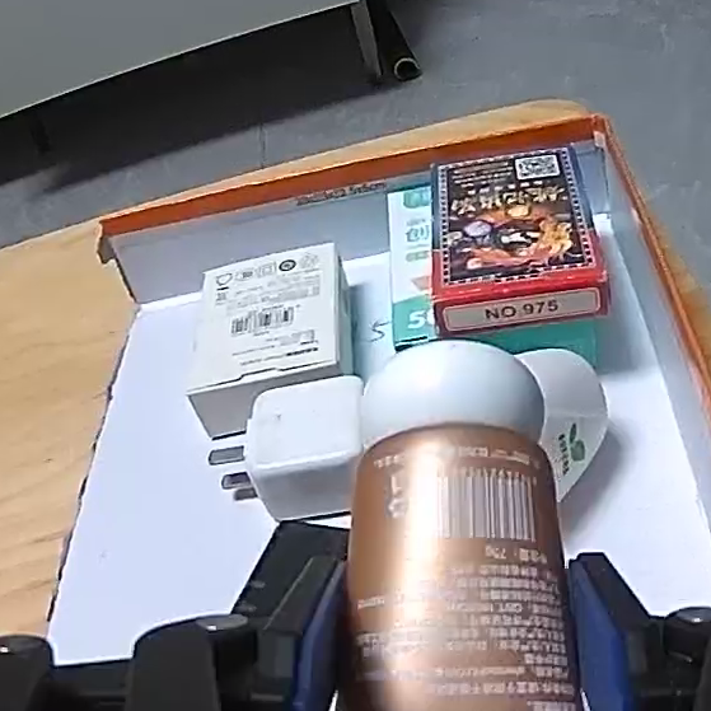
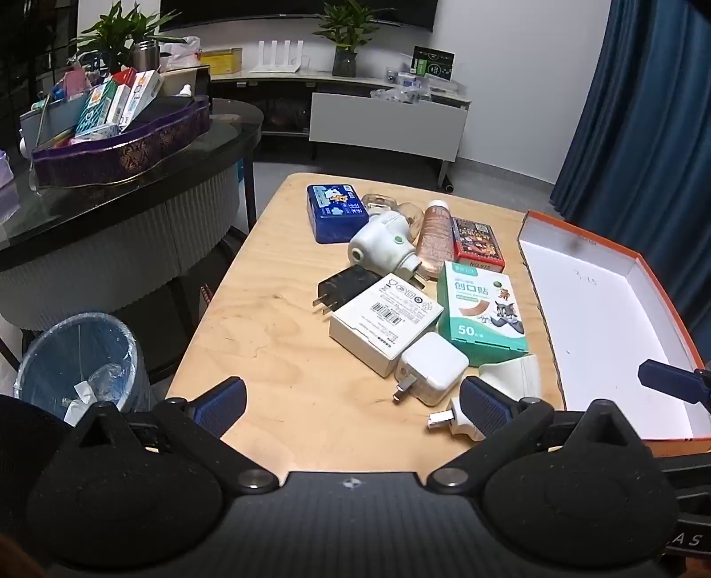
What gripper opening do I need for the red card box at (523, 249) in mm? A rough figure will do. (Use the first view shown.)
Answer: I'd say 56 millimetres.
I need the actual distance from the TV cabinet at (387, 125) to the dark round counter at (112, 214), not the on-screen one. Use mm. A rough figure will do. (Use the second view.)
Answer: I'd say 1105 millimetres.
